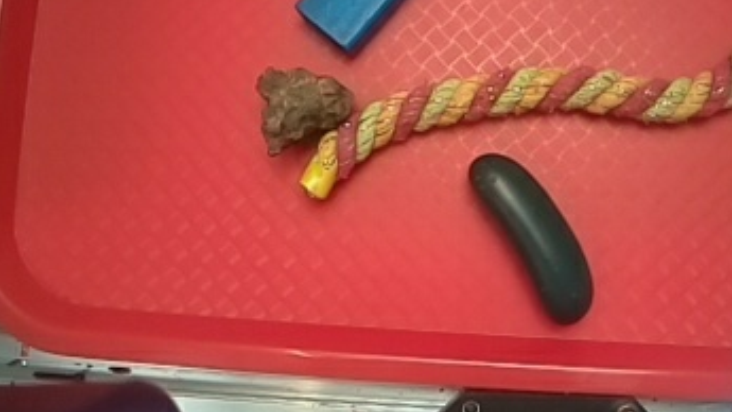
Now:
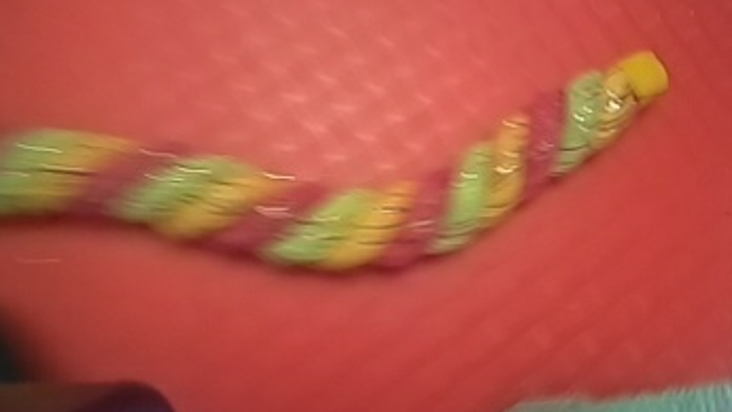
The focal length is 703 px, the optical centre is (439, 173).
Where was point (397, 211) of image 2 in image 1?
[705, 85]
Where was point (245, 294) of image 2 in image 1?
[628, 140]
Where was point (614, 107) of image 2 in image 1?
out of view
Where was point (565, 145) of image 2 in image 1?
out of view
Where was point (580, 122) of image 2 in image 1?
out of view
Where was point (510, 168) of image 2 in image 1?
out of view
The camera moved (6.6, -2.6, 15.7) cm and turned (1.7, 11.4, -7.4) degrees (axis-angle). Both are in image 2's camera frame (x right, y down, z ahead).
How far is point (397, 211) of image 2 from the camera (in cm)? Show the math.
Match in image 1: (705, 85)
Lens distortion: small
With the camera's turn undone = (705, 85) rotated by (-1.7, -11.4, 7.4) degrees = (561, 135)
Shift in x = 561 - 397 = 164 px
Pixels from centre = 561 - 439 = 122 px
Depth = (focal length * move right - pixels from centre * move ahead) / shift = (703 * 6.6 - 122 * 15.7) / 164 = (4639.8 - 1915.4) / 164 = 2724.4 / 164 = 16.6 cm
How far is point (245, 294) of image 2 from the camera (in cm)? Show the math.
Match in image 1: (628, 140)
Lens distortion: small
With the camera's turn undone = (628, 140) rotated by (-1.7, -11.4, 7.4) degrees = (485, 177)
Shift in x = 485 - 245 = 240 px
Pixels from centre = 485 - 439 = 46 px
Depth = (focal length * move right - pixels from centre * move ahead) / shift = (703 * 6.6 - 46 * 15.7) / 240 = (4639.8 - 722.2) / 240 = 3917.6 / 240 = 16.3 cm
